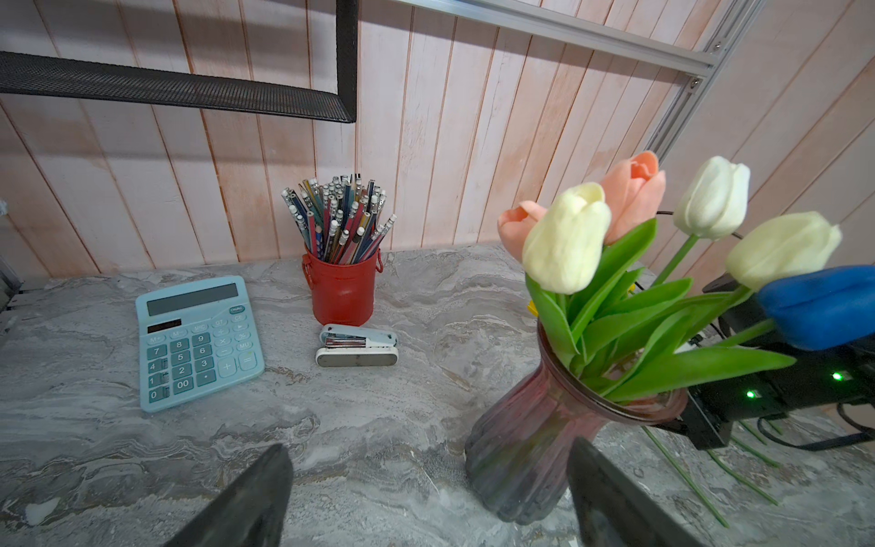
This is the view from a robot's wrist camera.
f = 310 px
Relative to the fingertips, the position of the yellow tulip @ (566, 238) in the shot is higher.
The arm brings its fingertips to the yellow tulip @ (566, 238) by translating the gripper 0.056 meters to the right, 0.045 meters up and 0.057 meters forward.
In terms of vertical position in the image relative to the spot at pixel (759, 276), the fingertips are further down.
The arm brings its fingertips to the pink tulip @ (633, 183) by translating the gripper 0.094 meters to the right, 0.062 meters up and 0.082 meters forward.
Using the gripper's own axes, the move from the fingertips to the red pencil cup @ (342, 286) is 0.112 meters to the left, 0.096 meters down and 0.284 meters forward.
